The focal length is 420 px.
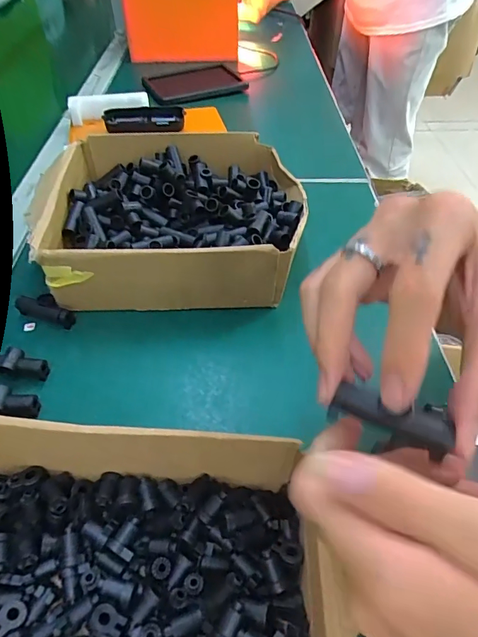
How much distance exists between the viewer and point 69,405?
0.324 m

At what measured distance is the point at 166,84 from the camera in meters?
0.767

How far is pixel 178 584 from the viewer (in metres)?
0.223

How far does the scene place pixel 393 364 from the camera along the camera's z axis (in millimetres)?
161

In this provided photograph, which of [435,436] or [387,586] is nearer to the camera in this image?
[387,586]

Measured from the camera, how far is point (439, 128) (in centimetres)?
224.0

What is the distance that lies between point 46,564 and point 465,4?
3.989 ft

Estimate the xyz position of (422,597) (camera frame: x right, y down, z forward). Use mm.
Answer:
(56, 86, 129)

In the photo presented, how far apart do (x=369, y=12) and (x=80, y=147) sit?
89.3 centimetres

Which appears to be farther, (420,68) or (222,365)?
(420,68)

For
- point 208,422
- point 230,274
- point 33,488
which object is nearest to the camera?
point 33,488

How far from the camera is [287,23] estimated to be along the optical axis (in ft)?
3.484

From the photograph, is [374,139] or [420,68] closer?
[420,68]

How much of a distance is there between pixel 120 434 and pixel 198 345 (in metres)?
0.146

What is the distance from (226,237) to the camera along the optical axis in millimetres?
384

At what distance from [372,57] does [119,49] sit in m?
0.588

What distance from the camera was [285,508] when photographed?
0.248 m

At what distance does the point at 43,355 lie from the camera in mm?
351

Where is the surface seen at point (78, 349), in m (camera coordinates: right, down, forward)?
(-0.137, 0.027, 0.360)

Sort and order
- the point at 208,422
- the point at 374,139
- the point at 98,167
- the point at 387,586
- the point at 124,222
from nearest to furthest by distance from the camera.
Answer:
the point at 387,586 < the point at 208,422 < the point at 124,222 < the point at 98,167 < the point at 374,139

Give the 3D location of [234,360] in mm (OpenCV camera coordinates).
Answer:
(-3, 35, 354)

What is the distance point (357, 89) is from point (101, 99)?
0.897 metres

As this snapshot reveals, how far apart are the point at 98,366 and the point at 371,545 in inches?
10.53
